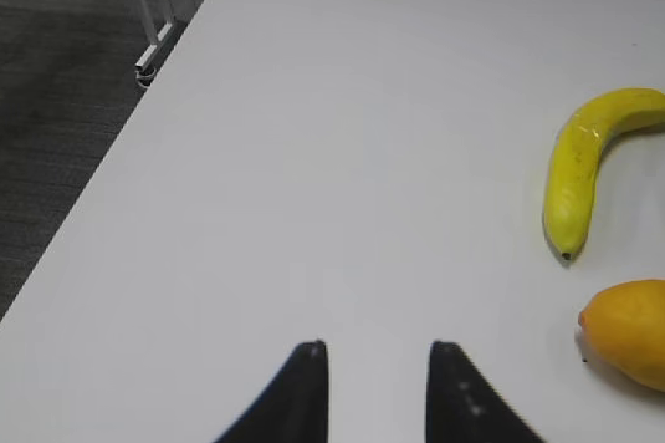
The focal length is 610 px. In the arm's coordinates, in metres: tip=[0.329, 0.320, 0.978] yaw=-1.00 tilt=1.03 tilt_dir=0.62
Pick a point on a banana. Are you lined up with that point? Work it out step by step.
Banana: pixel (587, 162)
Spot straight below the gripper: below the image
Error right in the image ≈ 0.126 m
Error up in the image ≈ 0.231 m
Image right, in the arm's axes = (cos(yaw), sin(yaw)) = (cos(-1.00), sin(-1.00)) = (0.540, -0.841)
Image up, in the arm's axes = (-sin(yaw), cos(yaw)) = (0.841, 0.540)
Move = error right × image right + error up × image up = 0.126 × (0.540, -0.841) + 0.231 × (0.841, 0.540) = (0.262, 0.019) m
New position = tip + move = (0.329, 0.320) + (0.262, 0.019) = (0.591, 0.339) m
Distance to move = √(0.262² + 0.019²) = 0.263 m
Lined up (within 0.02 m)? 0.263 ≥ 0.02, so no
